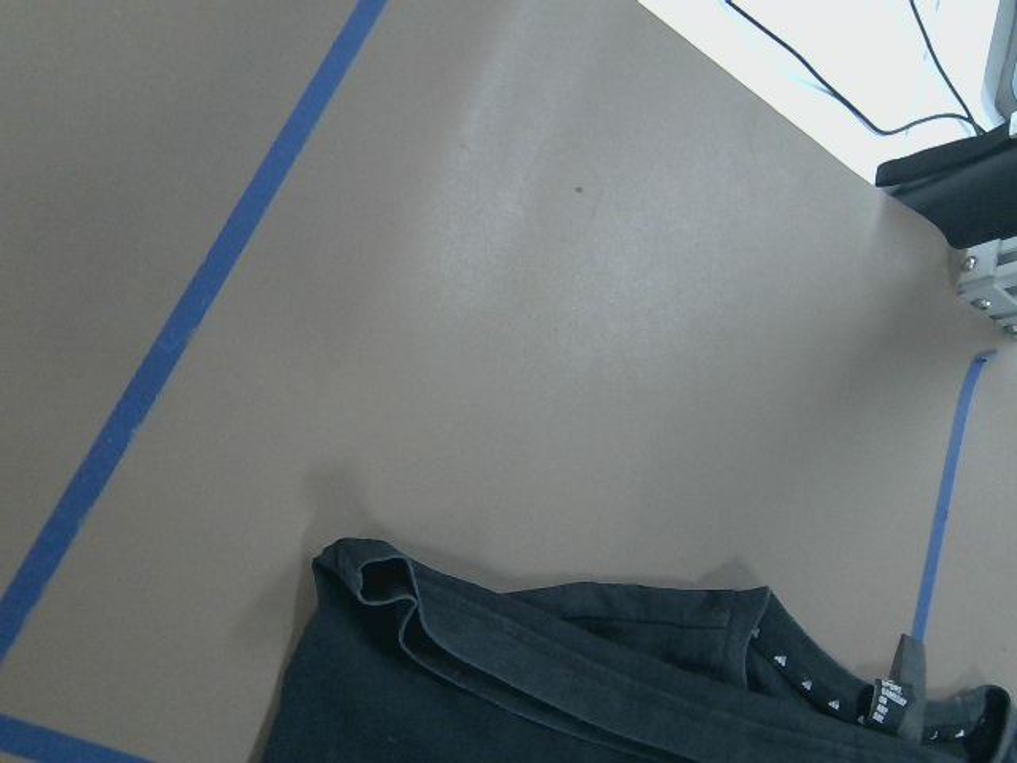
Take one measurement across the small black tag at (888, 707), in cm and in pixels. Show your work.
Real size ≈ 2.4 cm
Opposite edges: (883, 729), (896, 683)
Size in pixels = √((896 - 883)² + (729 - 683)²) = 48 px
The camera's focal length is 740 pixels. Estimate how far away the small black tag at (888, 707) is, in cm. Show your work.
Distance = focal length × real size / size in pixels = 740 × 2.4 / 48 = 37.0 cm
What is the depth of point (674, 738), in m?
0.321
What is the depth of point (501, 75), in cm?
34.5
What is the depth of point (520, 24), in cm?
35.3
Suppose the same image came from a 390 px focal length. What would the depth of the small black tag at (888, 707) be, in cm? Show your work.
Distance = focal length × real size / size in pixels = 390 × 2.4 / 48 = 19.5 cm
